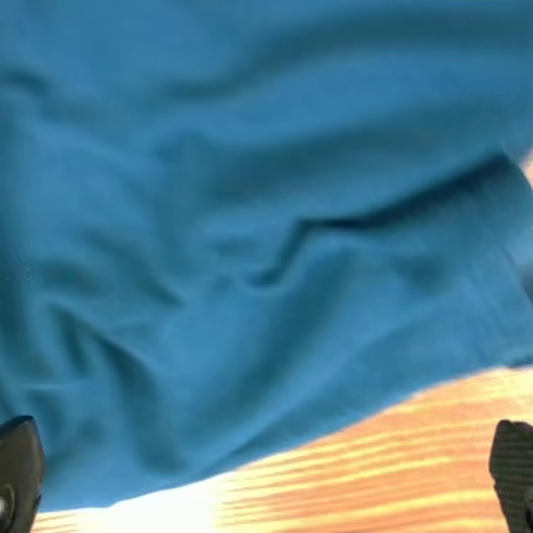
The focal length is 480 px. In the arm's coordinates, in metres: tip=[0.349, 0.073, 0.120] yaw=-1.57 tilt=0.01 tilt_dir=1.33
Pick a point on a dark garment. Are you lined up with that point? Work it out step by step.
Dark garment: pixel (173, 208)
Going straight down, the gripper lands at: (280, 220)
Offset right in the image ≈ -0.048 m
Offset up in the image ≈ 0.005 m
Image right, in the arm's axes = (cos(yaw), sin(yaw)) = (cos(-1.57), sin(-1.57)) = (0.001, -1.000)
Image up, in the arm's axes = (-sin(yaw), cos(yaw)) = (1.000, 0.001)
Move = offset right * image right + offset up * image up = -0.048 * (0.001, -1.000) + 0.005 * (1.000, 0.001) = (0.005, 0.048) m
Target = tip + move = (0.349, 0.073) + (0.005, 0.048) = (0.354, 0.121) m
Length of the move = sqrt(0.005^2 + 0.048^2) = 0.048 m
Lined up (within 0.02 m)? 0.048 >= 0.02, so no
